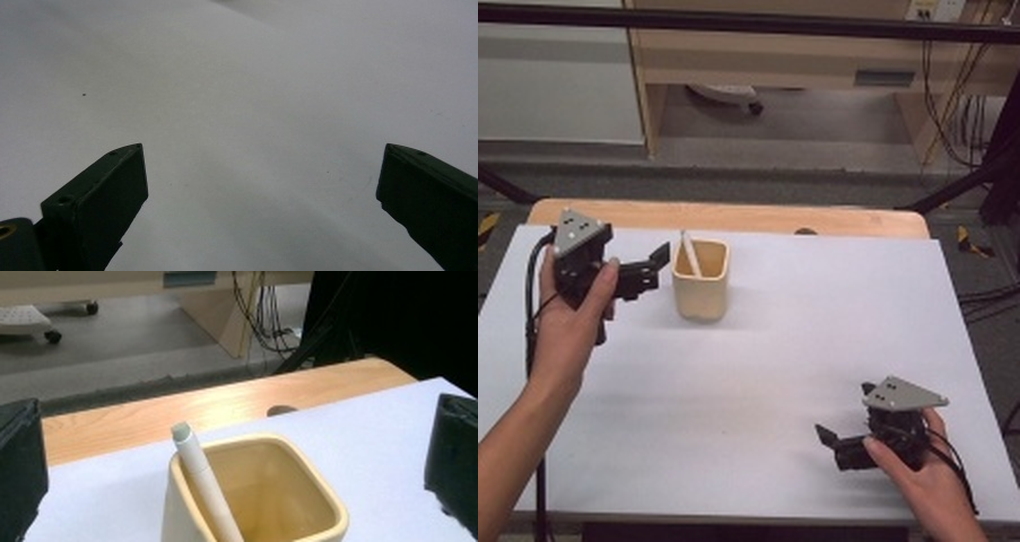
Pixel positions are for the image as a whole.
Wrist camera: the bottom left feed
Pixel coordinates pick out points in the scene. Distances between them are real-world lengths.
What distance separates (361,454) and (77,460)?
284 millimetres

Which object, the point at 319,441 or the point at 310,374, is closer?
the point at 319,441

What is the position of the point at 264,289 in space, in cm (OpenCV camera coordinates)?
(10.3, -50.0, 177.9)

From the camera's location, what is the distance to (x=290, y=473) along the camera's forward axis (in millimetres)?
265

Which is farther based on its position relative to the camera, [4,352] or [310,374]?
[4,352]

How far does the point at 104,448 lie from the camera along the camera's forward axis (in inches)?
16.24

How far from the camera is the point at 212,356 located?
6.014ft

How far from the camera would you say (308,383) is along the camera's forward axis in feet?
1.934

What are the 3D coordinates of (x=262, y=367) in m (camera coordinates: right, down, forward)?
(0.096, -0.168, 1.830)

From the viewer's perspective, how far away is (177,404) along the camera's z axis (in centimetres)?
49.9

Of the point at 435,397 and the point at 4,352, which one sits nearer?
the point at 435,397

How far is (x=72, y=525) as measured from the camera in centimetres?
31.5

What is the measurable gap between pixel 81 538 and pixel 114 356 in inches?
58.44

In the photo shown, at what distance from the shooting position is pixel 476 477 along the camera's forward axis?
0.085 metres

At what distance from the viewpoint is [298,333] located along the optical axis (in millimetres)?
2091

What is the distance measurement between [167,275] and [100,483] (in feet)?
4.117

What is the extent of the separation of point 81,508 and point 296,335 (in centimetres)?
185.0
